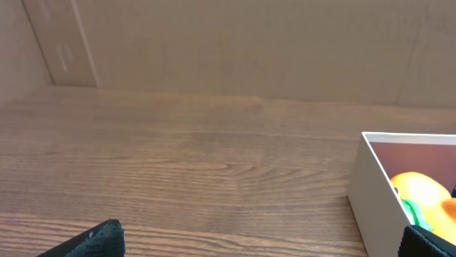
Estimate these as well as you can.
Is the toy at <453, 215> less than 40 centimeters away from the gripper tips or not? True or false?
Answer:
True
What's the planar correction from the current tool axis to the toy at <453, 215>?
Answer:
Right by 16.3 centimeters, then down by 9.6 centimeters
